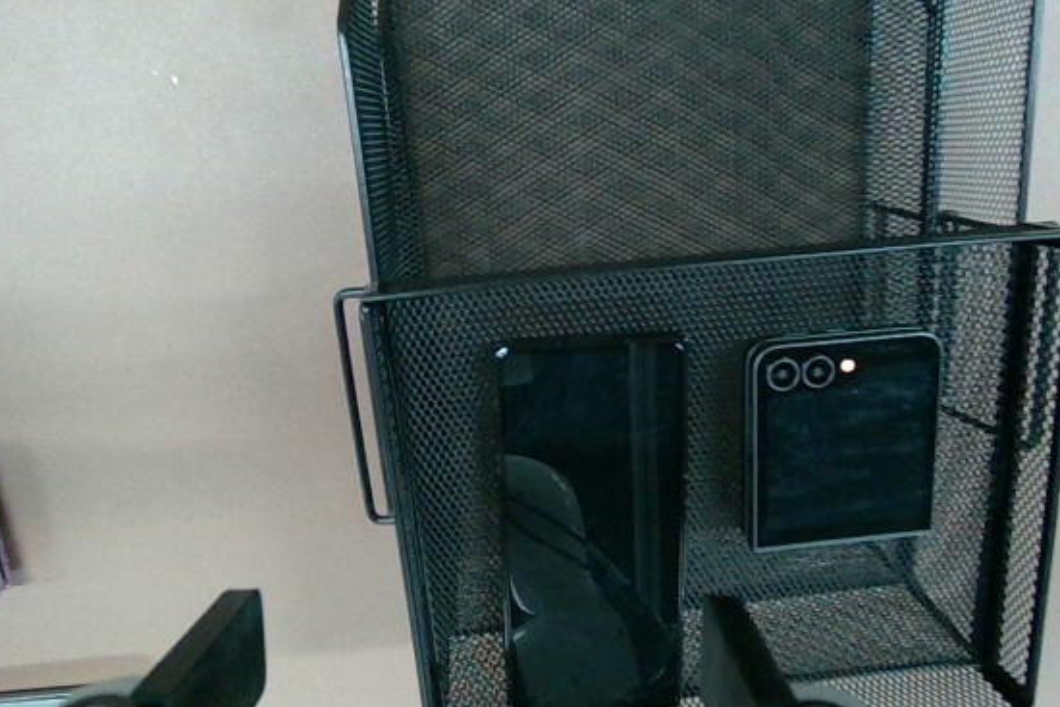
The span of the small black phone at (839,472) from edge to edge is 0.072 m.
